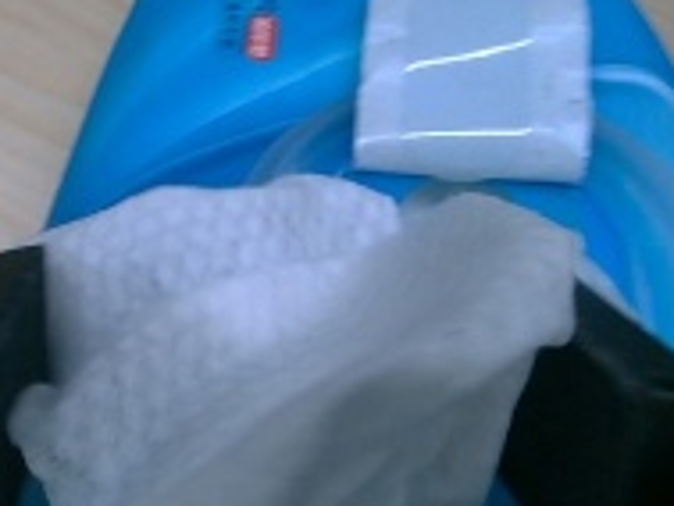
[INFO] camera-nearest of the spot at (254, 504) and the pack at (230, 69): The spot at (254, 504).
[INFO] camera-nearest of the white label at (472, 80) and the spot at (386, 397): The spot at (386, 397).
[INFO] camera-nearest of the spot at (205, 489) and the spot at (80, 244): The spot at (205, 489).
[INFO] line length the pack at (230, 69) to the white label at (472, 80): 0.043 metres.
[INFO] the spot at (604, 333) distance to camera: 0.084 metres.
